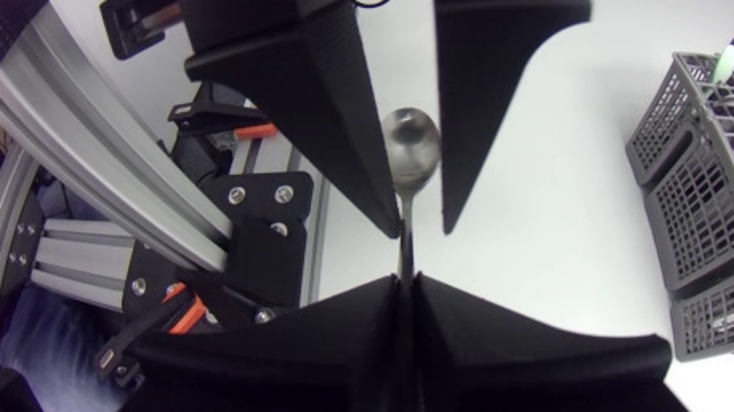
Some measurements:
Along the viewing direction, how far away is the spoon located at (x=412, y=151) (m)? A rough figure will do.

Depth: 0.15 m.

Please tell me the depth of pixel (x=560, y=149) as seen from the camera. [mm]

The camera is 293 mm from pixel (x=560, y=149).

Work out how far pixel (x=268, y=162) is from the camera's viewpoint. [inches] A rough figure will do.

Depth: 11 in.

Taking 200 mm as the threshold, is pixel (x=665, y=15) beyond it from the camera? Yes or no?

Yes.

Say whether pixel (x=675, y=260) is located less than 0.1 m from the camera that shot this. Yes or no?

No.

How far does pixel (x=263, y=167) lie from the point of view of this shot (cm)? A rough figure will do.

It's roughly 29 cm from the lens.

